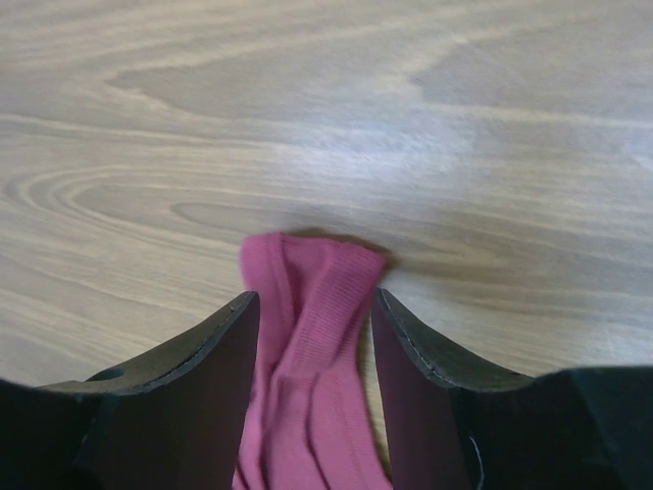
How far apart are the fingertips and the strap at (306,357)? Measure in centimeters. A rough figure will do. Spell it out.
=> seven centimetres
